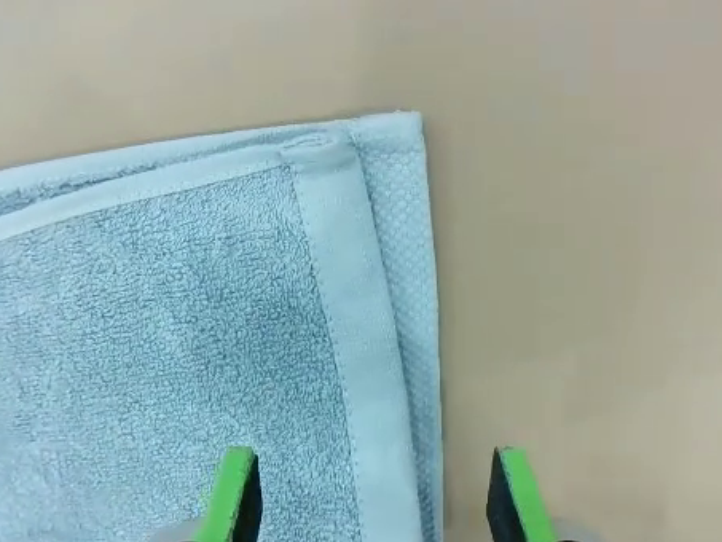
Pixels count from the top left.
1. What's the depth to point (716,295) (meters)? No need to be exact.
Looks like 0.15 m.
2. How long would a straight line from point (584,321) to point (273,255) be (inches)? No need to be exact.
Estimated: 4 in.
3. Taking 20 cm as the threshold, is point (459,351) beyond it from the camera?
nope
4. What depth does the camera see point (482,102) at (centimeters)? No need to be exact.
Roughly 15 cm.
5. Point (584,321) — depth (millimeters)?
Roughly 160 mm.
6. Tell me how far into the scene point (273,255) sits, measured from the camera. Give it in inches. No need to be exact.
Somewhere near 6 in.
